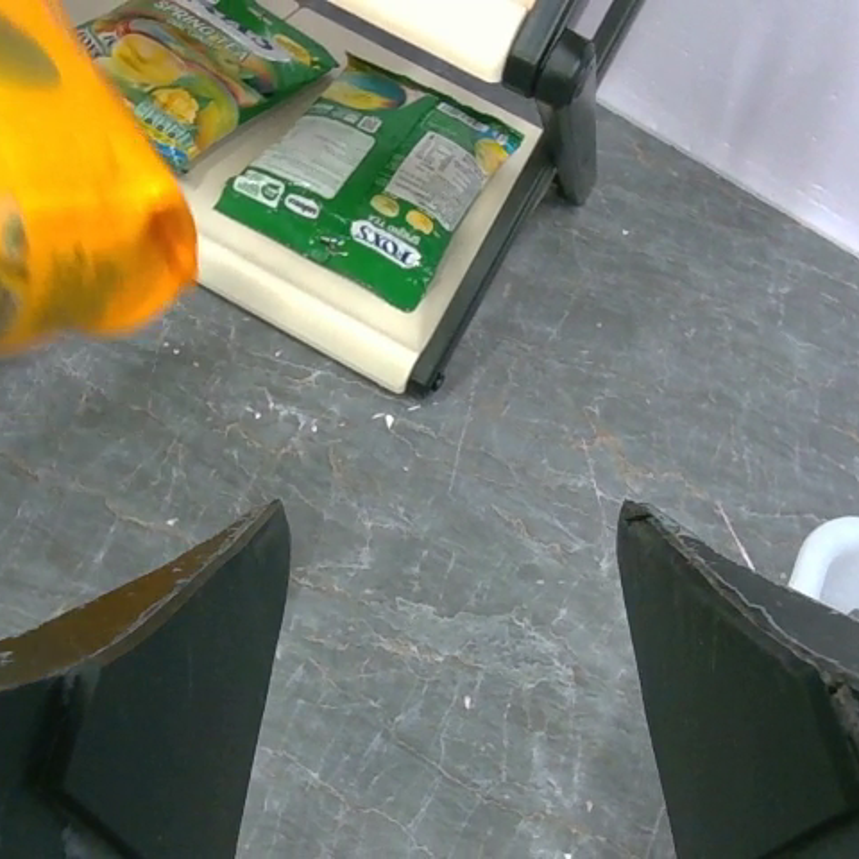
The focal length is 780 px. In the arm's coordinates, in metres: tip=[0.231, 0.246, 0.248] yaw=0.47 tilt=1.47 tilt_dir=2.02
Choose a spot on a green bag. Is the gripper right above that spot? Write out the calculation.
Green bag: at (360, 192)
Going straight down, the gripper lands at: (343, 752)
Error right in the picture: about -0.019 m (measured parallel to the ground, though from here the point appears right of the landing spot)
Error up in the picture: about 0.302 m
Picture right, in the arm's axes = (cos(yaw), sin(yaw)) = (cos(0.47), sin(0.47)) = (0.892, 0.453)
Picture up, in the arm's axes = (-sin(yaw), cos(yaw)) = (-0.453, 0.892)
Move = error right * picture right + error up * picture up = -0.019 * (0.892, 0.453) + 0.302 * (-0.453, 0.892) = (-0.154, 0.261) m
Goal = tip + move = (0.231, 0.246) + (-0.154, 0.261) = (0.077, 0.507) m
Distance to move = sqrt((-0.154)^2 + 0.261^2) = 0.303 m
Lined up (within 0.02 m)? 0.303 >= 0.02, so no
